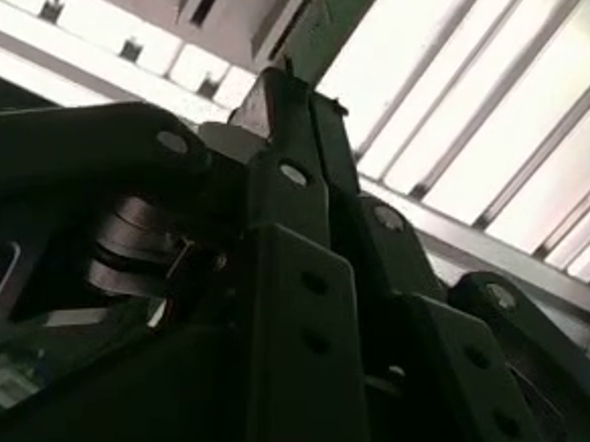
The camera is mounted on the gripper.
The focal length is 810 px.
distance camera pixel 475,258
No need to be exact. That's 44 centimetres.
Distance from pixel 475,426 to pixel 542,288? No need to be exact. It's about 39 centimetres.
Is pixel 542,288 nearer to the camera than pixel 288,92, or the other way round? Pixel 288,92 is closer.
Which is closer: pixel 475,426, pixel 270,86? Going with pixel 475,426.
Now determine: pixel 286,313 or pixel 522,325, which is farther from the camera? Pixel 522,325 sits farther back.
For the log: distance between pixel 475,258 and pixel 522,325? No need to be exact. Just about 32 centimetres.
